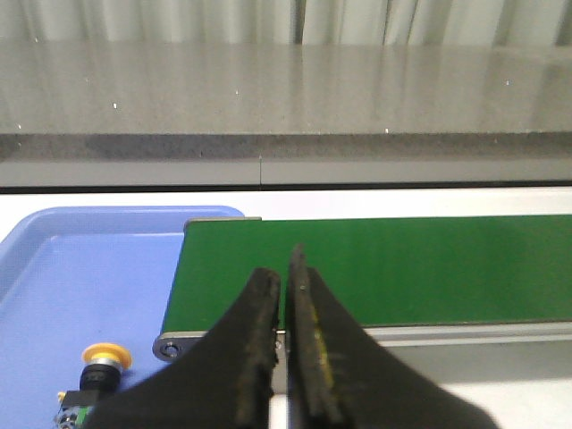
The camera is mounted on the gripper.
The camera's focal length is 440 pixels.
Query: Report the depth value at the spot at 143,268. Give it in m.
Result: 0.489 m
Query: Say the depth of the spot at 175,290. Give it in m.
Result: 0.370 m
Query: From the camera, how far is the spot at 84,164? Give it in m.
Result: 0.612 m
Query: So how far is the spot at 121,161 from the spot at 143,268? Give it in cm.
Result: 19.2 cm
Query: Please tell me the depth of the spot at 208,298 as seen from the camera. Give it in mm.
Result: 363 mm
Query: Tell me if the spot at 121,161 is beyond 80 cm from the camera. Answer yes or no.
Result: no
